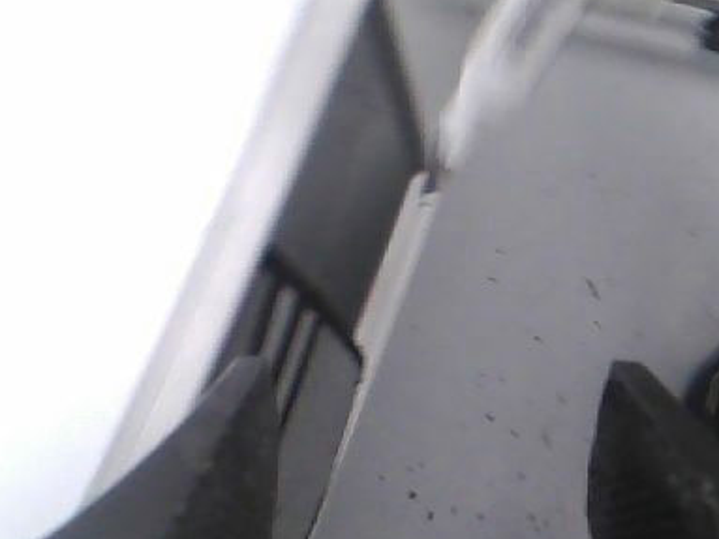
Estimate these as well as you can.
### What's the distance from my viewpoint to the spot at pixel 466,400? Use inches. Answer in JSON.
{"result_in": 43.5}

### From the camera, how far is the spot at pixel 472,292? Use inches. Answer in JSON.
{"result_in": 44.9}

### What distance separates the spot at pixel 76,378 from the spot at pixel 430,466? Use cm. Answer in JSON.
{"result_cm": 84.9}

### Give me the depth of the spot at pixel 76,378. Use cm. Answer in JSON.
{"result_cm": 27.6}

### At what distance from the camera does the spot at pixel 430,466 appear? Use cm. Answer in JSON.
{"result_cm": 108.7}

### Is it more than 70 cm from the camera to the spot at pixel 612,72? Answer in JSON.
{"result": true}

